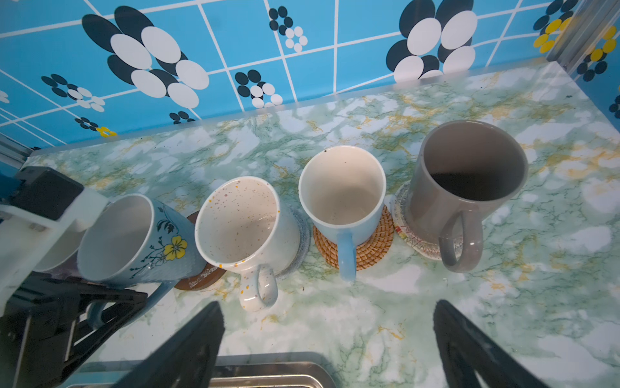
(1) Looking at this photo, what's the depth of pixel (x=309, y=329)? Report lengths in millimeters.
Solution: Approximately 249 mm
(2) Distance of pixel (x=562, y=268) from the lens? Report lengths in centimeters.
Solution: Approximately 23.5 cm
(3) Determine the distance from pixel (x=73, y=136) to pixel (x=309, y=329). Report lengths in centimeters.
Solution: Approximately 69.5 cm
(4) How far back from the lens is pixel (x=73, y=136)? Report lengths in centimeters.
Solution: Approximately 51.6 cm
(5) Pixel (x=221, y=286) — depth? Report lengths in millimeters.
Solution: Approximately 289 mm
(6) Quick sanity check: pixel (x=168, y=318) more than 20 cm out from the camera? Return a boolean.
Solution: True
